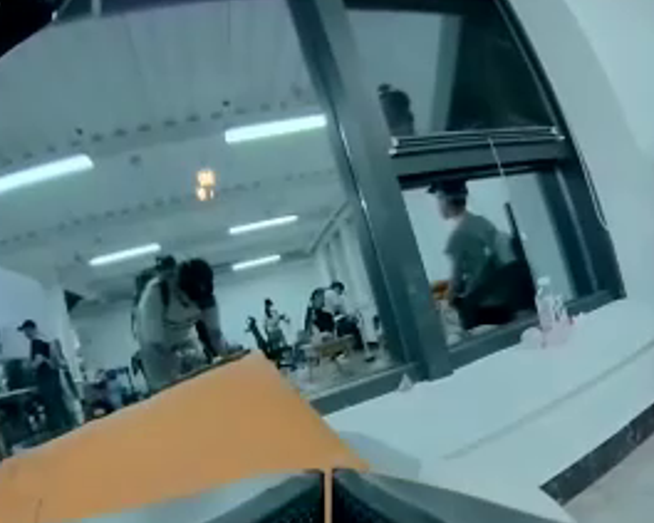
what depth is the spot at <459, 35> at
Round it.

Depth: 1.5 meters.

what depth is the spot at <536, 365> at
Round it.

Depth: 0.9 meters.

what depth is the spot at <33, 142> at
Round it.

Depth: 3.0 meters.

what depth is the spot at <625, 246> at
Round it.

Depth: 1.2 meters.

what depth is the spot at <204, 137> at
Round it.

Depth: 3.7 meters.

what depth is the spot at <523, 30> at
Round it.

Depth: 1.4 meters.

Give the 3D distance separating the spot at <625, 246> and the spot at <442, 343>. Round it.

0.9 meters or so.

